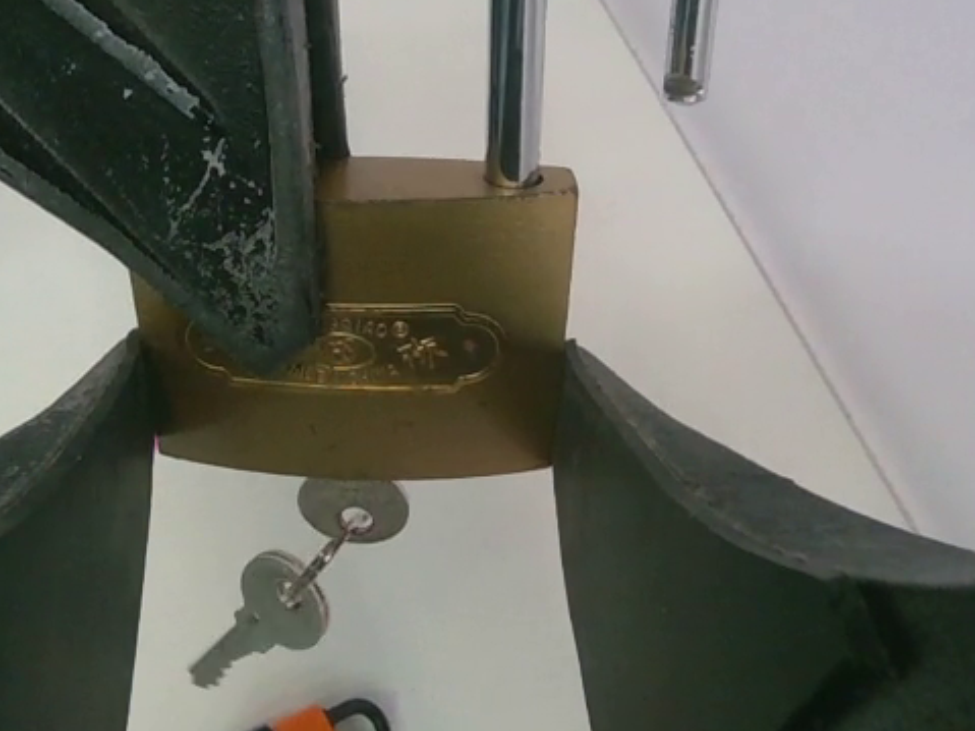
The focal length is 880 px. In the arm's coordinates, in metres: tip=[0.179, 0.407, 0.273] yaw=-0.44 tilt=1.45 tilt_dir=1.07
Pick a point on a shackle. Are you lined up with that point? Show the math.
Shackle: pixel (513, 133)
Spot straight below the gripper: (364, 360)
Error right in the picture ≈ 0.002 m
Error up in the picture ≈ 0.016 m
Picture right, in the arm's axes = (cos(yaw), sin(yaw)) = (cos(-0.44), sin(-0.44)) = (0.905, -0.426)
Picture up, in the arm's axes = (-sin(yaw), cos(yaw)) = (0.426, 0.905)
Move = error right × picture right + error up × picture up = 0.002 × (0.905, -0.426) + 0.016 × (0.426, 0.905) = (0.009, 0.014) m
Goal = tip + move = (0.179, 0.407) + (0.009, 0.014) = (0.188, 0.421) m
Length of the move = √(0.009² + 0.014²) = 0.017 m
Lined up (within 0.02 m)? 0.017 < 0.02, so yes
